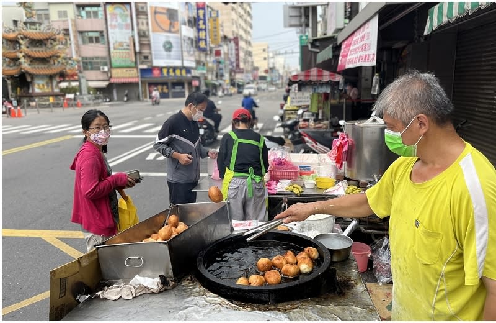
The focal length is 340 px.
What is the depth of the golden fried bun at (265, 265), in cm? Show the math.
Edge pixels: (256, 265), (272, 265)
Real size ≈ 11.8 cm
Size in pixels = 272 - 256 = 16 px
Depth = focal length · real size / size in pixels = 340 · 11.8 / 16 = 250.8 cm
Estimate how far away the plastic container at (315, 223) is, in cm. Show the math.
Edge pixels: (296, 222), (334, 224)
Real size ≈ 37.8 cm
Size in pixels = √((334 - 296)² + (224 - 222)²) = 38 px
Depth = focal length · real size / size in pixels = 340 · 37.8 / 38 = 338.2 cm
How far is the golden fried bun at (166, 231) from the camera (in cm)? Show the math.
Edge pixels: (165, 225), (165, 240)
Real size ≈ 12.3 cm
Size in pixels = 240 - 225 = 15 px
Depth = focal length · real size / size in pixels = 340 · 12.3 / 15 = 278.8 cm
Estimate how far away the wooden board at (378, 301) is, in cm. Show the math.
Edge pixels: (382, 284), (382, 320)
Real size ≈ 36.8 cm
Size in pixels = 320 - 284 = 36 px
Depth = focal length · real size / size in pixels = 340 · 36.8 / 36 = 347.6 cm
